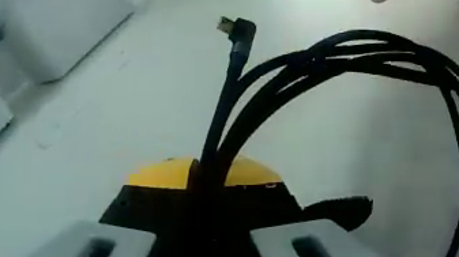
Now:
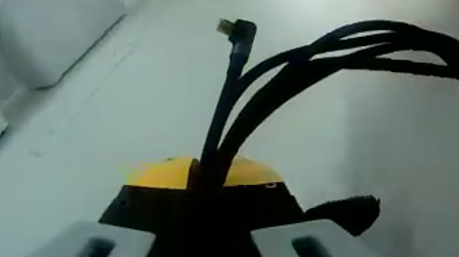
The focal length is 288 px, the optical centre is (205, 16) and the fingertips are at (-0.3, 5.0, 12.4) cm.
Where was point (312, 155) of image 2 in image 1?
[310, 156]
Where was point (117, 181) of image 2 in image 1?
[118, 180]
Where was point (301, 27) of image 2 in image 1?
[301, 32]
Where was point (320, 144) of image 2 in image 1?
[318, 146]
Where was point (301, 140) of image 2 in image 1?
[300, 142]
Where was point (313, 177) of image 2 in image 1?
[312, 177]
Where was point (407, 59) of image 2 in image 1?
[395, 65]
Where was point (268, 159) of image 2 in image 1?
[268, 160]
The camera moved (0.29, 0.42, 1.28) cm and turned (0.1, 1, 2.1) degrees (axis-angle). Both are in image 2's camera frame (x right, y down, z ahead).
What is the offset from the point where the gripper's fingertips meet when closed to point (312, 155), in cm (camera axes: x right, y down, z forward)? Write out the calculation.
In image 1: (310, 156)
Lens distortion: too large to triangulate
Estimated depth ≈ 15.3 cm
Right of the camera ≈ 6.6 cm
Down from the camera ≈ 8.5 cm
Offset = (right, down, depth) - fingertips = (6.6, 8.5, 15.3) - (-0.3, 5.0, 12.4) = (6.9, 3.5, 2.9) cm
Between the fingers? no
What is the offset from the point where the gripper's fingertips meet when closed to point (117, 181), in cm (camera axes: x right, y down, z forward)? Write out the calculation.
In image 1: (118, 180)
Lens distortion: too large to triangulate
Estimated depth ≈ 21.9 cm
Right of the camera ≈ -7.9 cm
Down from the camera ≈ 14.8 cm
Offset = (right, down, depth) - fingertips = (-7.9, 14.8, 21.9) - (-0.3, 5.0, 12.4) = (-7.6, 9.8, 9.5) cm
Between the fingers? no
